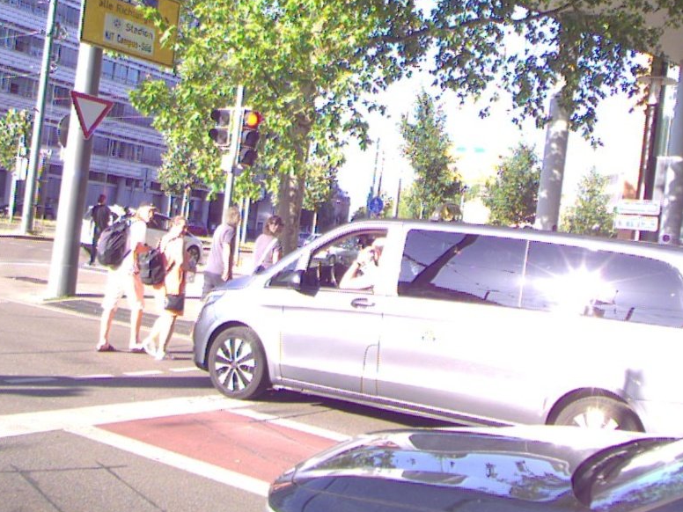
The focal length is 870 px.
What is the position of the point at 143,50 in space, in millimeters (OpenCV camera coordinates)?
(-3480, -3499, 15320)

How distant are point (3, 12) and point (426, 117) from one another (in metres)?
42.9

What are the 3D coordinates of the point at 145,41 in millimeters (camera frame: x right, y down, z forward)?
(-3452, -3635, 15321)

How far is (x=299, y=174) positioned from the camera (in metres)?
15.6

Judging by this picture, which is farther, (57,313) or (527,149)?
(527,149)

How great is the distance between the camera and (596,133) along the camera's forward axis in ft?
65.5

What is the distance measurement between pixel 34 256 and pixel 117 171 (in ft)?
180

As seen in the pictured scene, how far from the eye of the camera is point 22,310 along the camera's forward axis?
42.9 feet

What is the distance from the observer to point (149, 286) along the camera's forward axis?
9864mm

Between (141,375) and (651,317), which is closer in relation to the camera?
(651,317)

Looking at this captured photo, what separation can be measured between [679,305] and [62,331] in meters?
8.03

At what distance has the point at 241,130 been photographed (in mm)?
12956

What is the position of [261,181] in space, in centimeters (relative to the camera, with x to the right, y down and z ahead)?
(-147, -133, 1596)

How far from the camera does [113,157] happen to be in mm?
78031

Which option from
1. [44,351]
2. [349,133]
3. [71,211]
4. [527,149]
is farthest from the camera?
[71,211]

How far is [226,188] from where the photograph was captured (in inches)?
579

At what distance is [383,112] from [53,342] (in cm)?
777

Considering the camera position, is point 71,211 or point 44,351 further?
point 71,211

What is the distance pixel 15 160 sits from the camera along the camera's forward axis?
48.6 meters

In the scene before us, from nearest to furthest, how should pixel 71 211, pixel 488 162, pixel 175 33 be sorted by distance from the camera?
pixel 175 33 < pixel 488 162 < pixel 71 211

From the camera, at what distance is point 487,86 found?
18.0 meters

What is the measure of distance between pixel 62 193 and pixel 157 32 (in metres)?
62.9

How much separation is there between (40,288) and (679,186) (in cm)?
2709
